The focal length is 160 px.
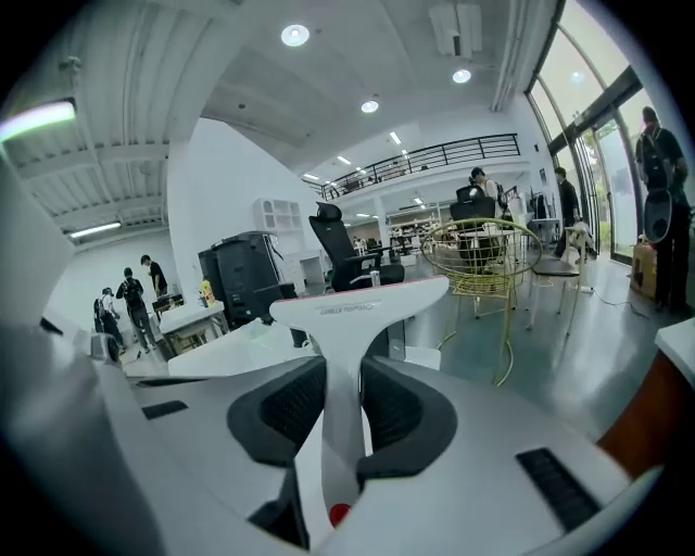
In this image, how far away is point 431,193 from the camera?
175.51 inches

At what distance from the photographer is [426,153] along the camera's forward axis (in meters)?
4.131

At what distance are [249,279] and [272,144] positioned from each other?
482.0 cm

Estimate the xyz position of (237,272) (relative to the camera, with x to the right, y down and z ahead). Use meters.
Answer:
(-1.087, -0.024, 1.446)

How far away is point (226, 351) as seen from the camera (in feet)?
1.426

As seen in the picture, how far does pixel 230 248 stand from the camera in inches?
55.69

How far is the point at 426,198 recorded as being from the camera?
4598 millimetres

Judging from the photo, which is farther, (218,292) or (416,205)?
(416,205)

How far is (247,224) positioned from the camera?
2.528 metres

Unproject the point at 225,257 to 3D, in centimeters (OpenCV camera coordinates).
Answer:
(-124.7, -16.9, 144.9)

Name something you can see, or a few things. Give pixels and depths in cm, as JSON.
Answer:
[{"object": "T-shaped squeegee", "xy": [358, 308], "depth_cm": 11.2}]

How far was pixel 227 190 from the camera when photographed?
2.193 m

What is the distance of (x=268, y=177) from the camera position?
2.898m

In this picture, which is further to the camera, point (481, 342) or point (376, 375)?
point (481, 342)

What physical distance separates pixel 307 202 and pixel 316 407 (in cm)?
422.2

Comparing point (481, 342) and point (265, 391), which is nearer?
point (265, 391)

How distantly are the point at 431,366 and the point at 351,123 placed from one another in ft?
19.620

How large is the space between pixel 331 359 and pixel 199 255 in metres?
2.338
